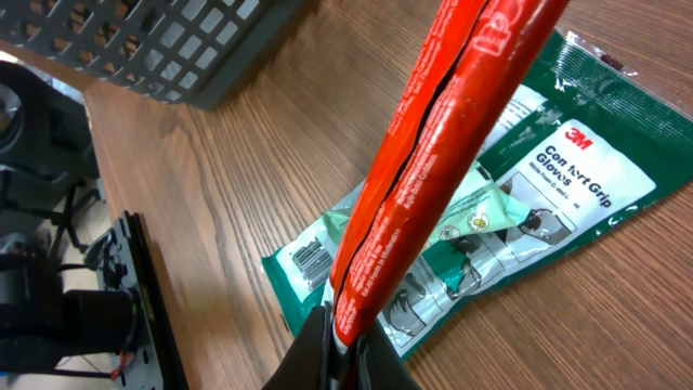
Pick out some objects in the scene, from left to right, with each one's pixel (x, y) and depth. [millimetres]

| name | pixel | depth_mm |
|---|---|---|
| black plastic basket | [192, 52] | 379 |
| green glove package | [578, 150] | 215 |

